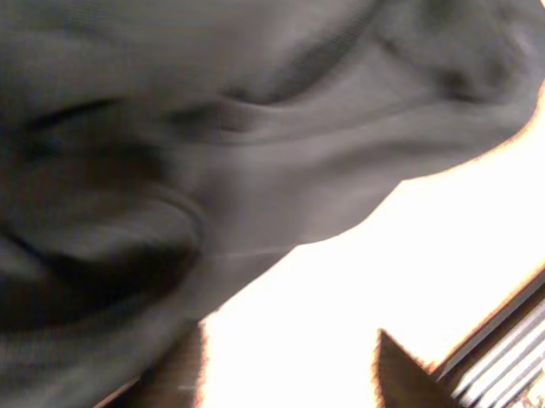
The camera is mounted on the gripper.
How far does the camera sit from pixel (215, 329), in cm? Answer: Roughly 19.7 cm.
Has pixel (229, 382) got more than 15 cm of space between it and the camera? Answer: Yep.
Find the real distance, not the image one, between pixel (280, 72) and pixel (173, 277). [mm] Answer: approx 92 mm
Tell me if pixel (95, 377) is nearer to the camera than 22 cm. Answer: Yep.
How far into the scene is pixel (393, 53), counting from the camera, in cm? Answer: It's roughly 13.2 cm from the lens.
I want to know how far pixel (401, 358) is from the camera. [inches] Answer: About 2.9 in.
